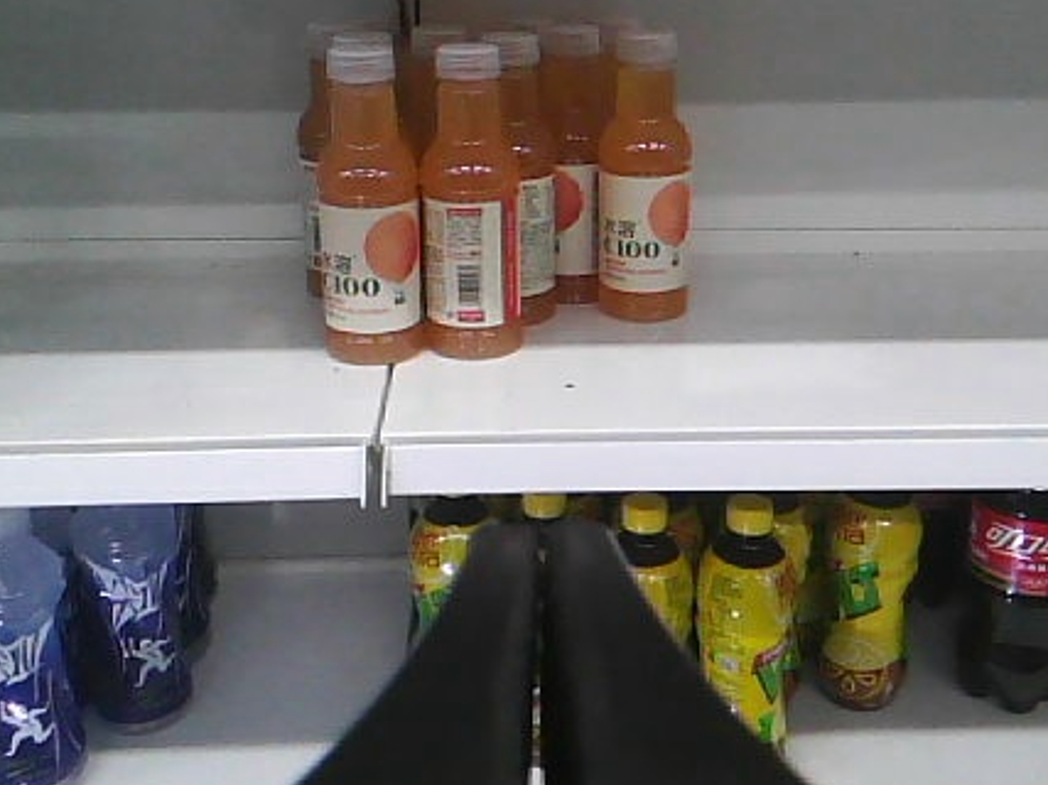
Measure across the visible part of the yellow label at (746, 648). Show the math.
Actual size ≈ 5.8 cm
Edges: (700, 646), (788, 650)
Apparent size = √((788 − 700)² + (650 − 646)²) = 88 px
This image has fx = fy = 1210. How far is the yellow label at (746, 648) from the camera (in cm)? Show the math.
Distance from the camera = focal length × actual size / apparent size = 1210 × 5.8 / 88 = 79.8 cm
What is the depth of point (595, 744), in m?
0.080
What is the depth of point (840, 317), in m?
0.861
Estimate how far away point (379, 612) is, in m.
1.038
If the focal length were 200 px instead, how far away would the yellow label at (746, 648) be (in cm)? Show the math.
Distance from the camera = focal length × actual size / apparent size = 200 × 5.8 / 88 = 13.2 cm
